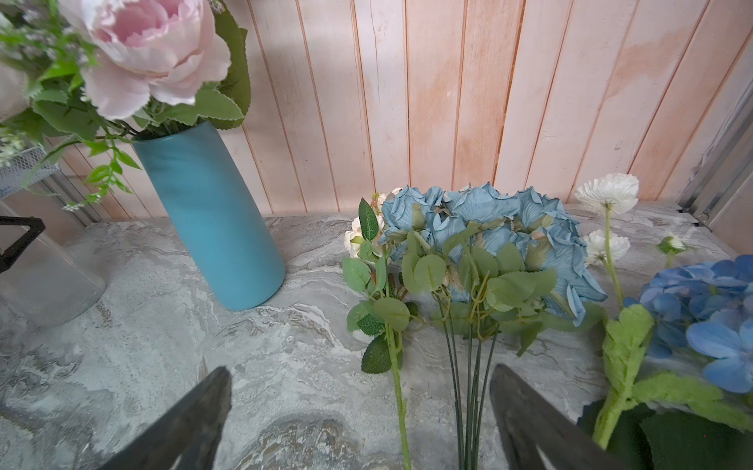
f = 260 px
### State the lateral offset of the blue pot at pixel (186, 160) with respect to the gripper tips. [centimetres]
15.4 cm left

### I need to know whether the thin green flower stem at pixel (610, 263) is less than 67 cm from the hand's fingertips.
yep

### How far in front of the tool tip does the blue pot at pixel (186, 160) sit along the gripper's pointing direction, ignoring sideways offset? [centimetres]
roughly 18.2 cm

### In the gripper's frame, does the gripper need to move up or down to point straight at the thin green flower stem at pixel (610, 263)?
down

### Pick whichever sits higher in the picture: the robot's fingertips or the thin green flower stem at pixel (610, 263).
the thin green flower stem at pixel (610, 263)

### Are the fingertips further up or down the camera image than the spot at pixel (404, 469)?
up

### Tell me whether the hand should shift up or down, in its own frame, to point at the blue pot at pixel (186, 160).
up

